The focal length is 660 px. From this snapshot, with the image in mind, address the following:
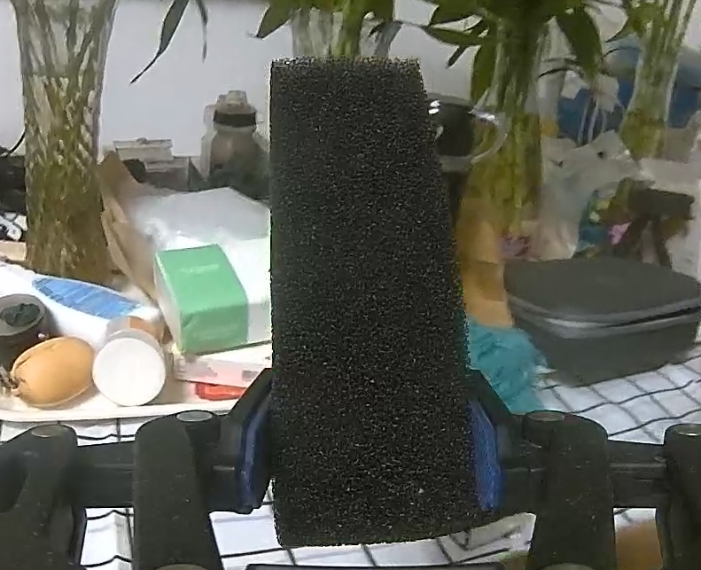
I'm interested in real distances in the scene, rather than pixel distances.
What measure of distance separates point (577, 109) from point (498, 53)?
0.597 m

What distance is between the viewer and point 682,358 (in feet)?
2.114

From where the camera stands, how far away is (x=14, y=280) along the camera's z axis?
0.539 m

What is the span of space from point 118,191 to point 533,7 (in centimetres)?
47.3

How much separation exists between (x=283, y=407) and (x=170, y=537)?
4.6cm

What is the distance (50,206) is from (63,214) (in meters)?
0.015

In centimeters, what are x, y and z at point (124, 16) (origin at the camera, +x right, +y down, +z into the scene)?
(-37.7, -43.6, 97.6)

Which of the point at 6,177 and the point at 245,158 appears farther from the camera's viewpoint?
the point at 245,158

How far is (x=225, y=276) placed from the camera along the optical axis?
512mm

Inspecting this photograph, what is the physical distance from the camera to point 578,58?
726mm

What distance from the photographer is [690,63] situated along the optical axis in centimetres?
119.7

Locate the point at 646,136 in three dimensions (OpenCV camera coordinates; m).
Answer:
(0.397, -0.195, 0.805)

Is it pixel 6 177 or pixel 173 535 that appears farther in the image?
pixel 6 177

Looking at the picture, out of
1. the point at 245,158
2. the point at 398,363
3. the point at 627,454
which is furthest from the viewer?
the point at 245,158

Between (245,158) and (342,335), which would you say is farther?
(245,158)

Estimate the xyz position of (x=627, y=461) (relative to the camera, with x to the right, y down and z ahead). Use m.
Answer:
(0.043, 0.028, 0.093)

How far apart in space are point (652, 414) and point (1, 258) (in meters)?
0.642

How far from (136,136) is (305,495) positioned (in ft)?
3.422

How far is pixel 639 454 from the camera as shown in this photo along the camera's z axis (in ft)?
0.314

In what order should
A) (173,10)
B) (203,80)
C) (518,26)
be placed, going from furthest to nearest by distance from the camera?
1. (203,80)
2. (518,26)
3. (173,10)

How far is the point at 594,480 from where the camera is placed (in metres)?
0.083

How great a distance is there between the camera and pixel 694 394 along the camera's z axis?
1.905 feet

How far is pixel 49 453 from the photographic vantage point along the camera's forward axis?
3.52 inches
